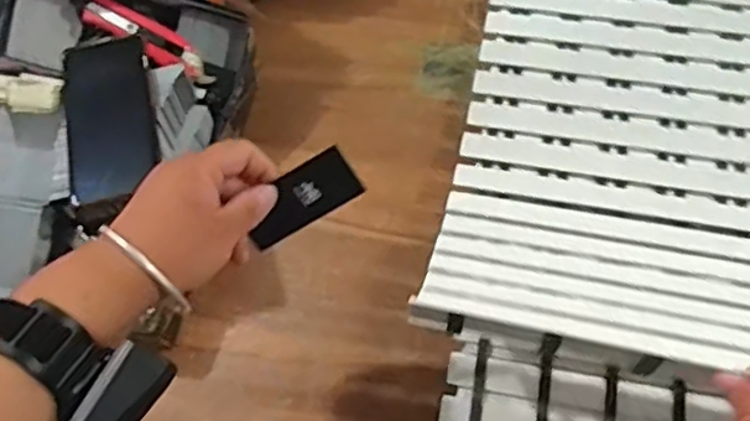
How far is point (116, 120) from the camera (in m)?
0.63
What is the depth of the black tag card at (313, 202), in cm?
50.8
